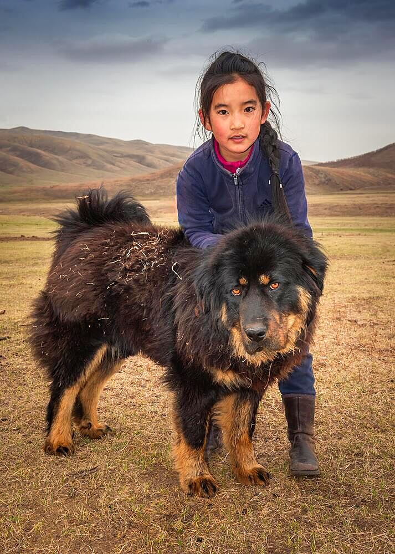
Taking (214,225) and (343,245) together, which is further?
(343,245)

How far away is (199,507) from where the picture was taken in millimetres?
2949

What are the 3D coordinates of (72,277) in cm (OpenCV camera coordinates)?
(-100, 1, 355)

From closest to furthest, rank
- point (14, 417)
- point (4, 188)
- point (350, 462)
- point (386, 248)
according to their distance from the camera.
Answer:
1. point (350, 462)
2. point (14, 417)
3. point (386, 248)
4. point (4, 188)

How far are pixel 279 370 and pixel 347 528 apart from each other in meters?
1.01

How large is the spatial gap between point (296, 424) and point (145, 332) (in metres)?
1.42

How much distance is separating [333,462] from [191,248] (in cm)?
198

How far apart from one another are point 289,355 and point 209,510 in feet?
3.75

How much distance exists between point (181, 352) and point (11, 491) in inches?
60.8

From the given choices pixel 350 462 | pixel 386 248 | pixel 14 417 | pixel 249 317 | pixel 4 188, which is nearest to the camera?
pixel 249 317

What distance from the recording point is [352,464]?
3375 millimetres

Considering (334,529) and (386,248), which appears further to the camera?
(386,248)

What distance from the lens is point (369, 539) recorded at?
102 inches

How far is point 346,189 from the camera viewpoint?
23.3m

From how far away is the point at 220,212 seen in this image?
11.8 ft

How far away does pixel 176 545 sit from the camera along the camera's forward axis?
2586 mm

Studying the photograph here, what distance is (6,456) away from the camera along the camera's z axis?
139 inches

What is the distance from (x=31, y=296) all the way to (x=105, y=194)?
4.91 m

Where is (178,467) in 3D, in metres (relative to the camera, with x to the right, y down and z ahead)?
(-0.13, 1.36, 3.17)

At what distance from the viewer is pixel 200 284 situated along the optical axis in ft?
9.17

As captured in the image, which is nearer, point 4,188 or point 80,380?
point 80,380

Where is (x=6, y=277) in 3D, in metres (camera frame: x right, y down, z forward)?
(-4.14, 0.01, 9.67)

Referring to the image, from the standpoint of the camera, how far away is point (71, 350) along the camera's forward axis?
357 cm
